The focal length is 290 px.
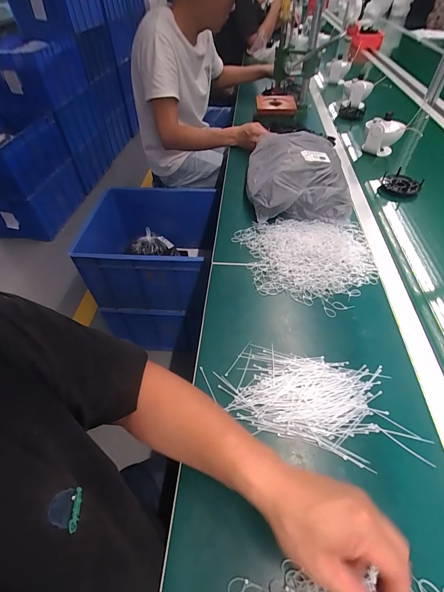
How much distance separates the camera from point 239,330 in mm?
524

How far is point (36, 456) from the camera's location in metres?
0.211

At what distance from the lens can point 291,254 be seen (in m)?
0.634

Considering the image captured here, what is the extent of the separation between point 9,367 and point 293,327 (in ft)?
1.395

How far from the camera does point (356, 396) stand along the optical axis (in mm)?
435

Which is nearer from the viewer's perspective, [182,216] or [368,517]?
[368,517]

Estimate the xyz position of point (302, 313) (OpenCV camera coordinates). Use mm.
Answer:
(150, 32, 549)

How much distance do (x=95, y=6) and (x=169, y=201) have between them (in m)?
1.218

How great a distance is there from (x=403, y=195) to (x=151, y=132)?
3.330 feet

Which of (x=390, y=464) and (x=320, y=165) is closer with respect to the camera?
(x=390, y=464)

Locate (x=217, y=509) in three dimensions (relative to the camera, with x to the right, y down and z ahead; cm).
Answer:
(-0.6, 26.1, 36.0)

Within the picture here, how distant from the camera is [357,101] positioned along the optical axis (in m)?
1.246

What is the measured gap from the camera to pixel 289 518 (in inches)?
9.93

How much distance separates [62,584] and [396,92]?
5.559 feet

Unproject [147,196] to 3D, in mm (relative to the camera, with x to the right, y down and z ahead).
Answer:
(-309, -412, 1219)

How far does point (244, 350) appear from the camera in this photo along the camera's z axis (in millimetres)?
495

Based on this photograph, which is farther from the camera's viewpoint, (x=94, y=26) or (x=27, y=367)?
(x=94, y=26)

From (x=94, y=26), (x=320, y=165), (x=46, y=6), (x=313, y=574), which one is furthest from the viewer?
(x=94, y=26)

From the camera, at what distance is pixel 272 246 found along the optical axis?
657mm

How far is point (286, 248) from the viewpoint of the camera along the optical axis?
0.643 metres

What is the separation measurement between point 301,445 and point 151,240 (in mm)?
1069

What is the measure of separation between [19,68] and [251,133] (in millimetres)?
1513

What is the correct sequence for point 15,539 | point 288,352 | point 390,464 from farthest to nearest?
1. point 288,352
2. point 390,464
3. point 15,539
